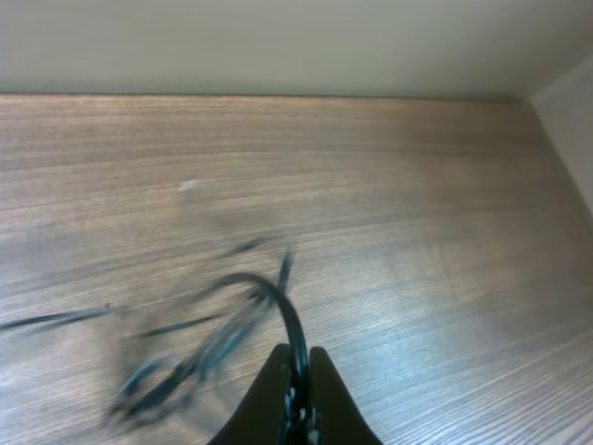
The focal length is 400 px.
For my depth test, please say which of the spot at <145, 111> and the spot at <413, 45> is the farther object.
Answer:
the spot at <413, 45>
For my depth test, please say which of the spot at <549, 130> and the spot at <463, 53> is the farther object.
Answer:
the spot at <549, 130>
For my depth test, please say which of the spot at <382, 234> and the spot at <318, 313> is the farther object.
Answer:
the spot at <382, 234>
